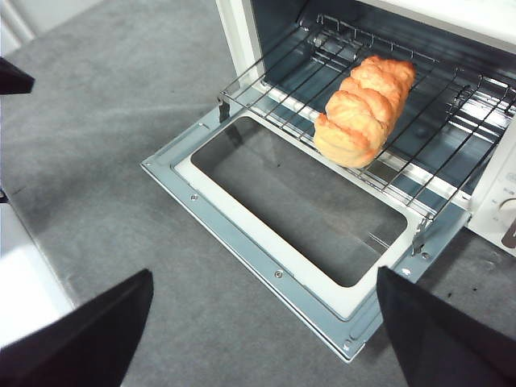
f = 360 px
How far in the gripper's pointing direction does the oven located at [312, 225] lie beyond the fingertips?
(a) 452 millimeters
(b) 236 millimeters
b
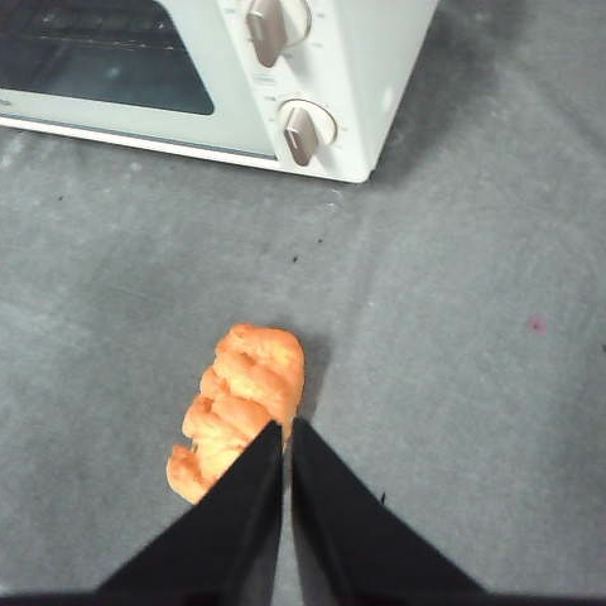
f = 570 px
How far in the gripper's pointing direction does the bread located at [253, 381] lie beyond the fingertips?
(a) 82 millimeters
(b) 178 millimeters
b
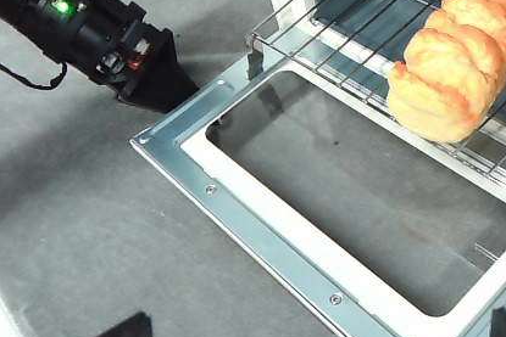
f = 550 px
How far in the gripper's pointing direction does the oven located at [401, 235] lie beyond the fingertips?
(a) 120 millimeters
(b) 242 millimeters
b
